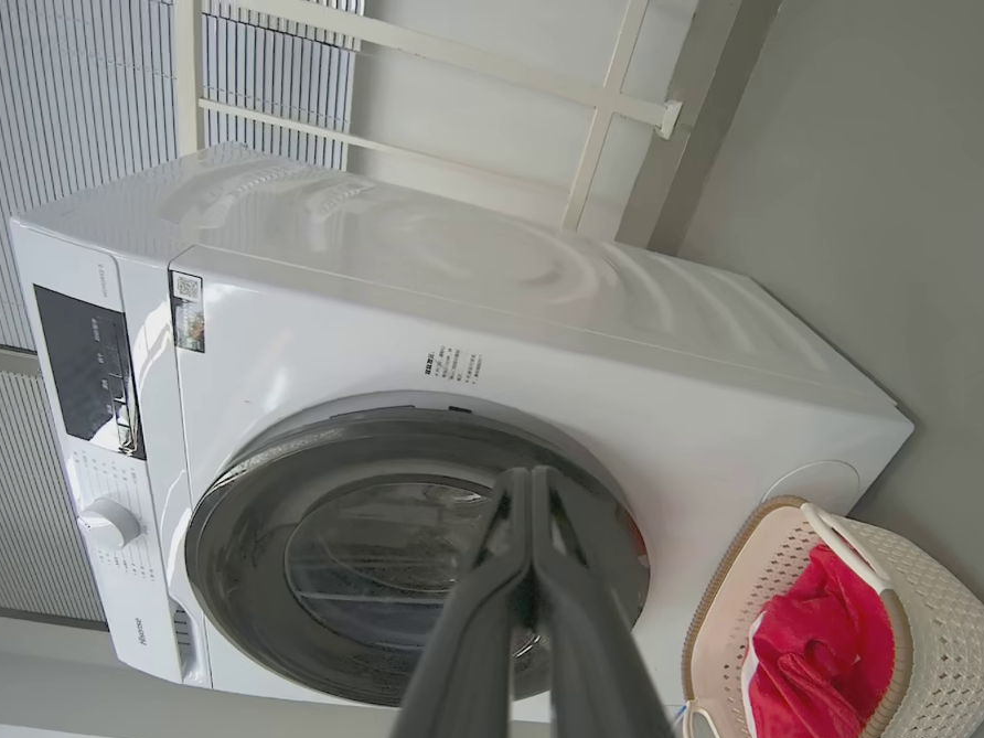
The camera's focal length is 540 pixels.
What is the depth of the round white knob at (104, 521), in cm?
55.0
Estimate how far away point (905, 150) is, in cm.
60.5
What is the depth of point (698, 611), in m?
0.600
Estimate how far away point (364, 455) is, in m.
0.455
